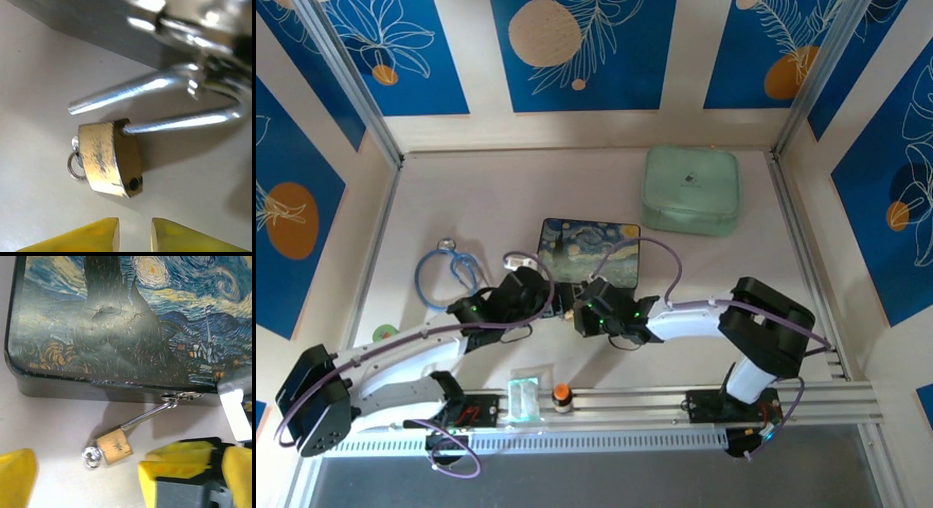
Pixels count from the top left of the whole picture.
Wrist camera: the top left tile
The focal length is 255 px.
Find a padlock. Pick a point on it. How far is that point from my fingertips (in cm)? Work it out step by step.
Where the fingertips would meet: at (135, 229), depth ≈ 9.4 cm
Padlock: at (110, 159), depth ≈ 9.3 cm
Ahead = object depth - fingertip depth = 9.3 - 9.4 = -0.1 cm
Right of the fingertips ≈ -0.9 cm
Down from the fingertips ≈ -2.6 cm
Distance = √(ahead² + right² + down²) = √((-0.1)² + (-0.9)² + (-2.6)²) = 2.8 cm
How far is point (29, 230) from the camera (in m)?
0.14
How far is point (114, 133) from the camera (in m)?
0.09
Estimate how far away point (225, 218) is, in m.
0.09
